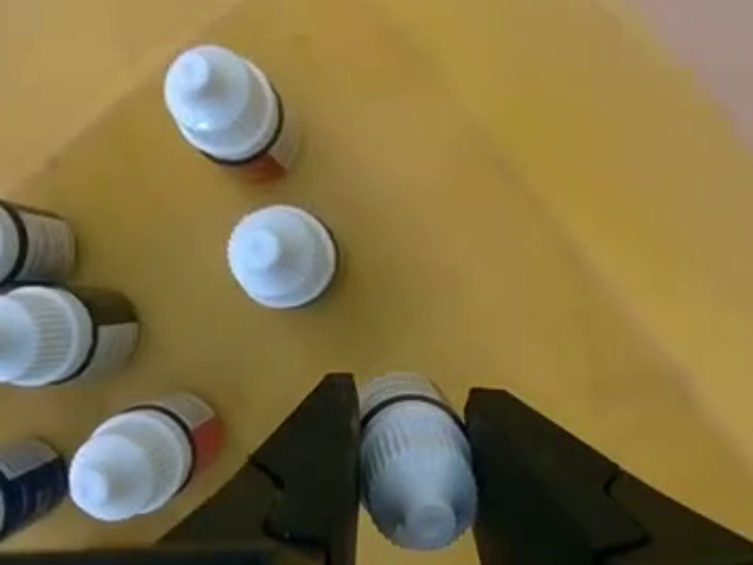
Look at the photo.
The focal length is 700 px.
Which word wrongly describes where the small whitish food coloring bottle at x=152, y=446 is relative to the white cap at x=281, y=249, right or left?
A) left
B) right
B) right
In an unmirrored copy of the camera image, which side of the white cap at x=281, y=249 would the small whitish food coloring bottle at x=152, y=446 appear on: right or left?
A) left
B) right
A) left
